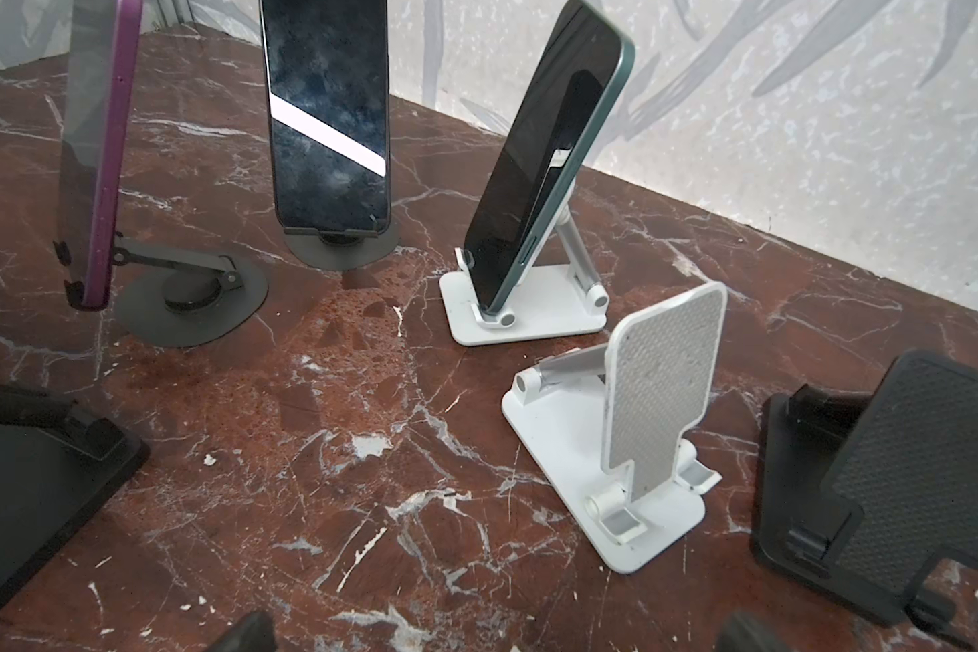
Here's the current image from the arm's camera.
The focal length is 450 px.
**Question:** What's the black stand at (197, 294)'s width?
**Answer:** 5.6 centimetres.

